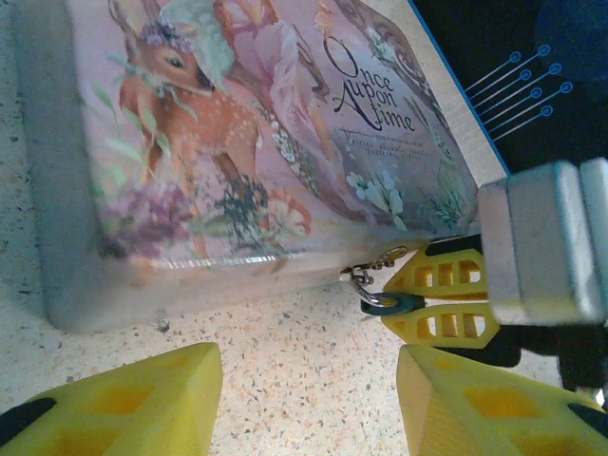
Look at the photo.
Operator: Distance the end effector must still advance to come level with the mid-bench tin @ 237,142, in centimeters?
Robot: 5.7 centimeters
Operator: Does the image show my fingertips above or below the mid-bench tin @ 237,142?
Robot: below
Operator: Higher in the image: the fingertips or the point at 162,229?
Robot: the point at 162,229
